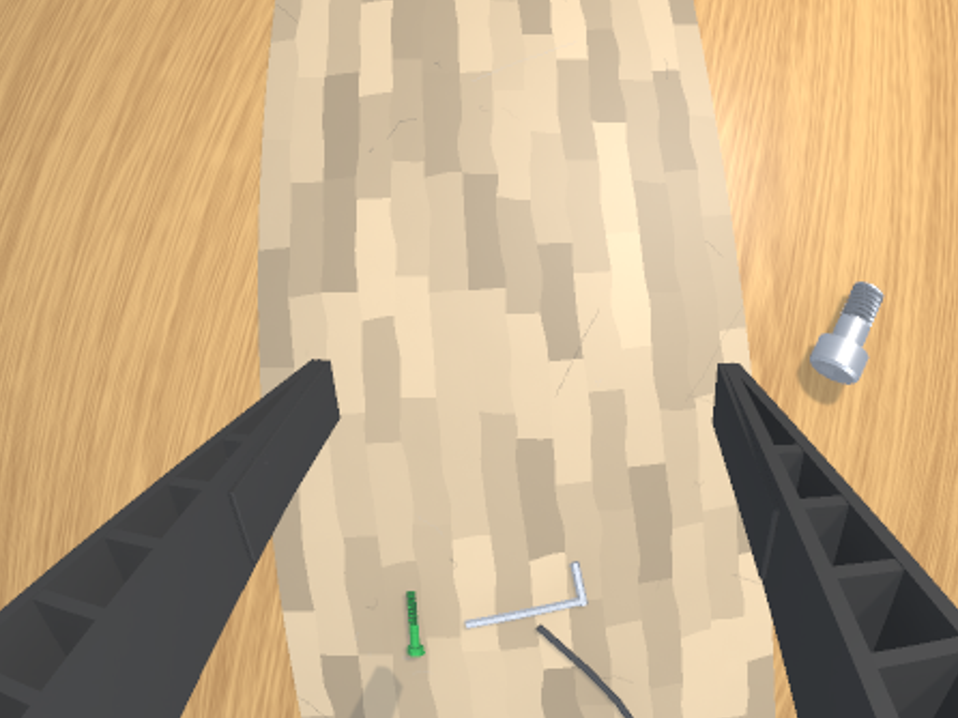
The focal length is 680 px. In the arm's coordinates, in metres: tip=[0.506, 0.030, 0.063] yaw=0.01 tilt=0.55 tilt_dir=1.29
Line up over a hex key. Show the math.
Hex key: pixel (540, 609)
Going straight down, the gripper lands at: (490, 402)
Offset right in the picture ≈ 0.020 m
Offset up in the picture ≈ -0.086 m
Picture right, in the arm's axes = (cos(yaw), sin(yaw)) = (cos(0.01), sin(0.01)) = (1.000, 0.010)
Picture up, in the arm's axes = (-sin(yaw), cos(yaw)) = (-0.010, 1.000)
Move = offset right × picture right + offset up × picture up = 0.020 × (1.000, 0.010) + (-0.086) × (-0.010, 1.000) = (0.021, -0.086) m
Target = tip + move = (0.506, 0.030) + (0.021, -0.086) = (0.527, -0.056) m
Length of the move = √(0.021² + (-0.086)²) = 0.089 m
Lined up to begin with (within 0.02 m)? 0.089 ≥ 0.02, so no
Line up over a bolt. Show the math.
Bolt: pixel (413, 626)
Going straight down, the gripper lands at: (490, 402)
Offset right in the picture ≈ -0.031 m
Offset up in the picture ≈ -0.094 m
Picture right, in the arm's axes = (cos(yaw), sin(yaw)) = (cos(0.01), sin(0.01)) = (1.000, 0.010)
Picture up, in the arm's axes = (-sin(yaw), cos(yaw)) = (-0.010, 1.000)
Move = offset right × picture right + offset up × picture up = -0.031 × (1.000, 0.010) + (-0.094) × (-0.010, 1.000) = (-0.030, -0.094) m
Target = tip + move = (0.506, 0.030) + (-0.030, -0.094) = (0.476, -0.064) m
Length of the move = √((-0.030)² + (-0.094)²) = 0.099 m
Lined up to begin with (within 0.02 m)? 0.099 ≥ 0.02, so no
